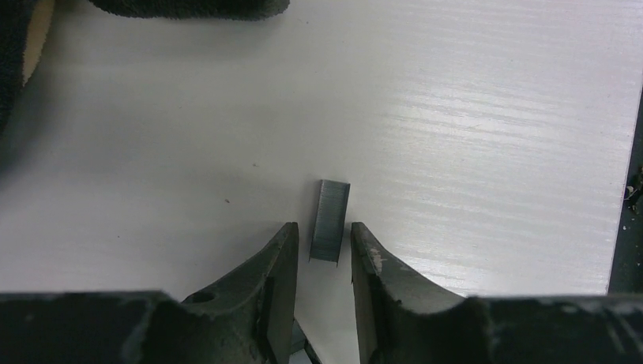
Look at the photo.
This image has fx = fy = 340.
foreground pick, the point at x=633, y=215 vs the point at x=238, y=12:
point at x=238, y=12
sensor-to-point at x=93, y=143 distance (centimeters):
15.9
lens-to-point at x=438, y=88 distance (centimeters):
14.7
